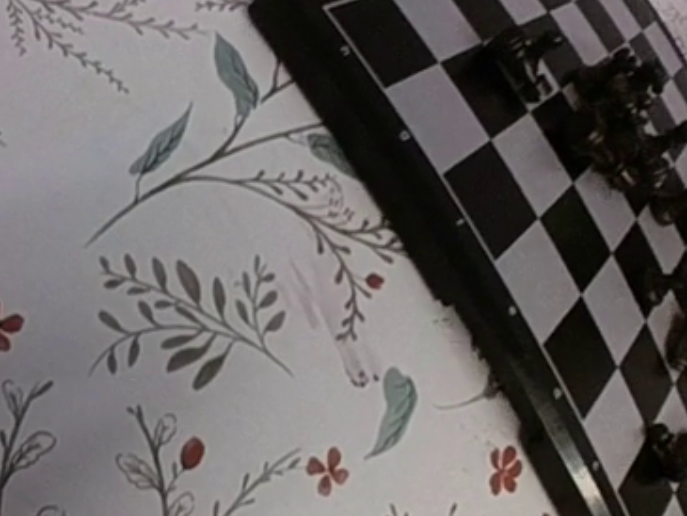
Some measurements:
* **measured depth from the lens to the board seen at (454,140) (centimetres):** 20.5
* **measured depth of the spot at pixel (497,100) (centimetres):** 22.6
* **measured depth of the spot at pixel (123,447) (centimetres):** 13.8
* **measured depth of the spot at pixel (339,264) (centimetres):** 18.6
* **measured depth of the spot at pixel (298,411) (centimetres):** 16.6
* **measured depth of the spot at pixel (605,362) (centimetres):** 21.7
